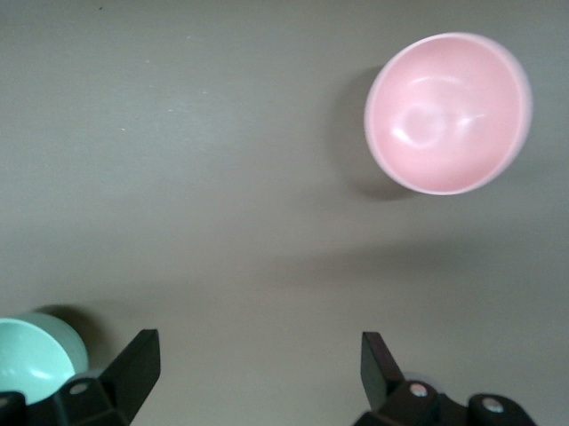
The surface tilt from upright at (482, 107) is 46 deg.
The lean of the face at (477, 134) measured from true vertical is 49 deg.
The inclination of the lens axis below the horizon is 79 deg.
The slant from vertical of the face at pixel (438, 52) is 36 deg.
